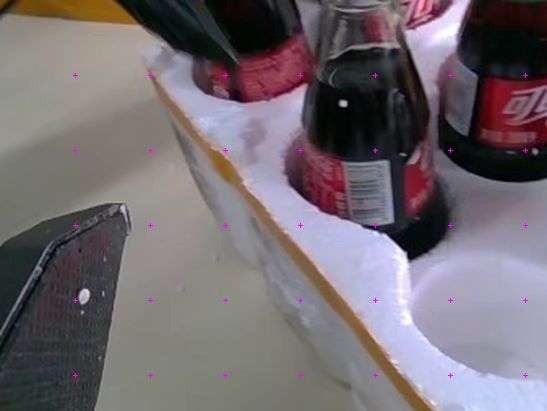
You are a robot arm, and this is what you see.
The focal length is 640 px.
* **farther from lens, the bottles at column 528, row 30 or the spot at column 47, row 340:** The bottles at column 528, row 30
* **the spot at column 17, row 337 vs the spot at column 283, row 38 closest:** The spot at column 17, row 337
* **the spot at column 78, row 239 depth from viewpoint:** 3.2 in
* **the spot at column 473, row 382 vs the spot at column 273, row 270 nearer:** The spot at column 473, row 382
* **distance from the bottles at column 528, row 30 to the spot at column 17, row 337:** 8.6 in
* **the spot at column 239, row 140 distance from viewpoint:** 10.5 in
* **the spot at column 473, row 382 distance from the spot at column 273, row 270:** 4.6 in
